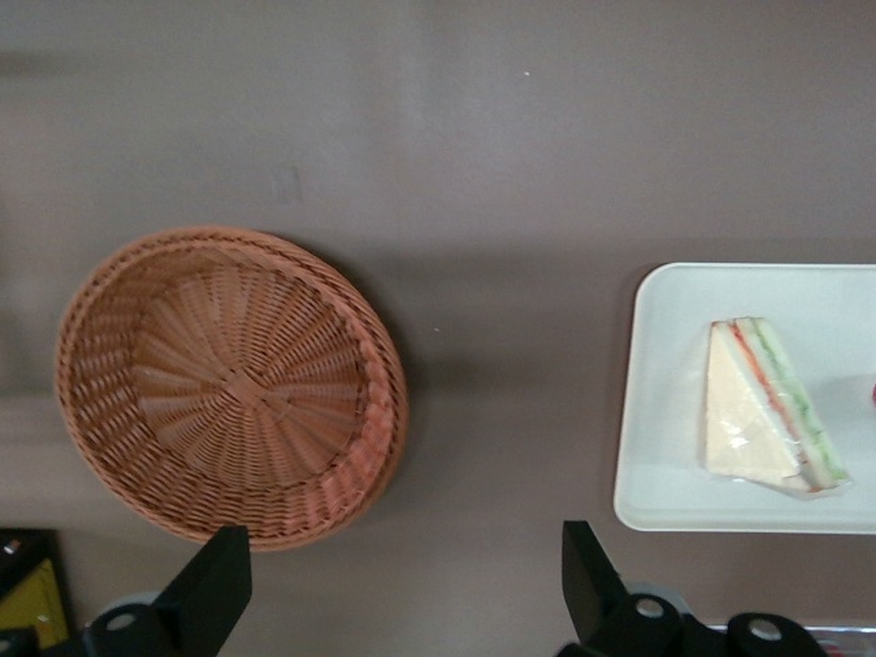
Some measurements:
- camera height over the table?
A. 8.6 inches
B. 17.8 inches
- B.
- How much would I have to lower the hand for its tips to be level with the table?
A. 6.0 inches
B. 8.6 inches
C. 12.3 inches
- C.
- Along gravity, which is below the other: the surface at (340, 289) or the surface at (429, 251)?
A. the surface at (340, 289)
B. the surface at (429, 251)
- B.
